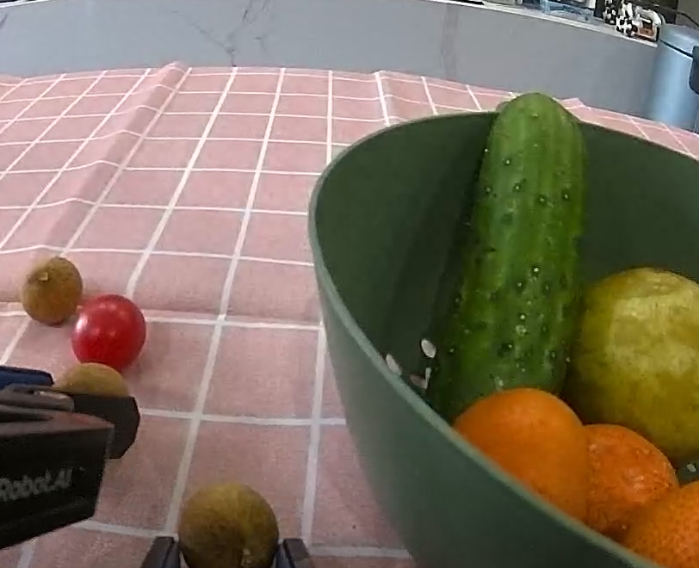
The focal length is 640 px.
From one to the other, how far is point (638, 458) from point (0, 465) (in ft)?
0.473

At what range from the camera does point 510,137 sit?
20.1cm

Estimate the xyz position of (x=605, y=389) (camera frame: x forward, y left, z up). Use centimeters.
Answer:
(17.3, -7.4, -2.7)

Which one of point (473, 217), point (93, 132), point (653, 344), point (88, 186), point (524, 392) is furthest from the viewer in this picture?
point (93, 132)

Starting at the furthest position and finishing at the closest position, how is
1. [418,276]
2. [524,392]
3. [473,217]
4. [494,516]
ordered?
[418,276]
[473,217]
[524,392]
[494,516]

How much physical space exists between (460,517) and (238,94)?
0.410 metres

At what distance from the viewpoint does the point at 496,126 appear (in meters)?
0.210

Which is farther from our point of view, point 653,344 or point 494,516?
point 653,344

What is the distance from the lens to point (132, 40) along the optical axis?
153.5 centimetres

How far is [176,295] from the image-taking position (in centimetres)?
24.7

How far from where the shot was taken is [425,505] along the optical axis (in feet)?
0.369

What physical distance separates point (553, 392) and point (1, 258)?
0.236 meters

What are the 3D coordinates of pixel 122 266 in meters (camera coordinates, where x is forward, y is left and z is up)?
(0.261, 0.095, 0.009)

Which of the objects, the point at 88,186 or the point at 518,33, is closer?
the point at 88,186

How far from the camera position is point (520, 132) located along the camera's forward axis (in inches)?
7.86

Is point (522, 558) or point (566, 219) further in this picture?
point (566, 219)

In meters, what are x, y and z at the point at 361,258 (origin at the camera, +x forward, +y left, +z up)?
(0.186, -0.003, 0.007)

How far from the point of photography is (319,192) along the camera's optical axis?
156 mm

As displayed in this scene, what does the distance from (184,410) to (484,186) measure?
0.119 meters

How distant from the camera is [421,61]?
1.594m

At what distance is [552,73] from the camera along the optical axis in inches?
62.72

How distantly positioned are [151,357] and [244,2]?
1486 mm

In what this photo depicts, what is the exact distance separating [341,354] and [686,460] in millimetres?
117
